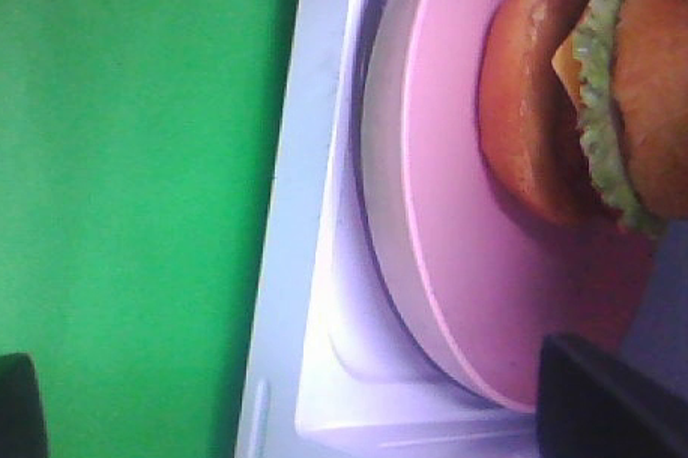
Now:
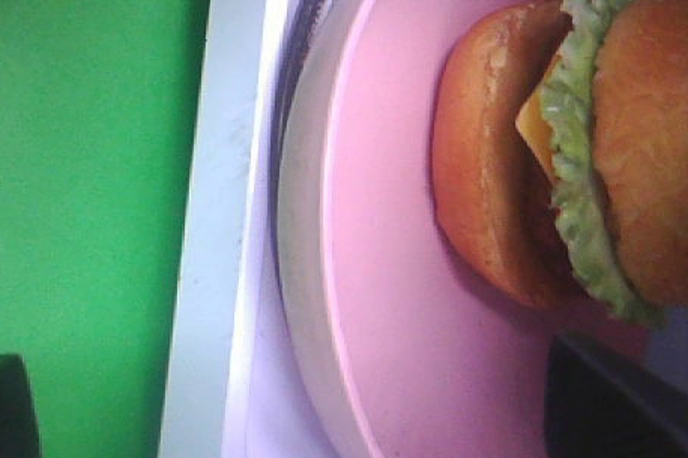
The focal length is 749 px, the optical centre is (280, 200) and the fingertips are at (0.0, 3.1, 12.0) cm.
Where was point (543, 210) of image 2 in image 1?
[569, 136]
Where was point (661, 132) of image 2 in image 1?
[668, 68]
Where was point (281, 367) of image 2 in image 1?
[355, 248]
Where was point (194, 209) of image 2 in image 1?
[289, 123]
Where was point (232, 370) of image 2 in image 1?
[318, 246]
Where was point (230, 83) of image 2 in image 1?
[322, 22]
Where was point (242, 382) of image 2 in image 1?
[326, 256]
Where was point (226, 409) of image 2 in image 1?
[313, 275]
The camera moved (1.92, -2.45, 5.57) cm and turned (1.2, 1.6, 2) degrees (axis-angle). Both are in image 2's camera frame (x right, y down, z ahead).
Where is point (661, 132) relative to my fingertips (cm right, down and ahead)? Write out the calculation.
Match in image 1: (668, 68)
Lens distortion: small
Corrected for the turn = (668, 68) rotated by (-1.2, -1.6, -2) degrees = (636, 73)
Shift in y = 73 - 132 = -59 px
Pixels from centre = 73 - 200 = -127 px
Depth = (focal length × move down - pixels from centre × move ahead) / shift = (749 × (-2.45) - (-127) × 5.57) / (-59) = (-1835.05 - (-707.39)) / (-59) = -1127.66 / (-59) = 19.1 cm
Right of the camera = (x - centre x) × depth / focal length = (661 - 280) × 19.1 / 749 = 9.7 cm
Down from the camera = (y - centre y) × depth / focal length = (132 - 200) × 19.1 / 749 = -1.7 cm
Offset = (right, down, depth) - fingertips = (9.7, -1.7, 19.1) - (0.0, 3.1, 12.0) = (9.7, -4.8, 7.1) cm
Between the fingers? no
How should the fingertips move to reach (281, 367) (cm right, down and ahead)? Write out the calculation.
Match in image 1: (355, 248)
Lens distortion: small
Corrected for the turn = (355, 248) rotated by (-1.2, -1.6, -2) degrees = (336, 261)
Shift in y = 261 - 367 = -106 px
Pixels from centre = 261 - 200 = 61 px
Depth = (focal length × move down - pixels from centre × move ahead) / shift = (749 × (-2.45) - 61 × 5.57) / (-106) = (-1835.05 - 339.77) / (-106) = -2174.82 / (-106) = 20.5 cm
Right of the camera = (x - centre x) × depth / focal length = (281 - 280) × 20.5 / 749 = 0.0 cm
Down from the camera = (y - centre y) × depth / focal length = (367 - 200) × 20.5 / 749 = 4.6 cm
Offset = (right, down, depth) - fingertips = (0.0, 4.6, 20.5) - (0.0, 3.1, 12.0) = (0.0, 1.5, 8.5) cm
Between the fingers? no
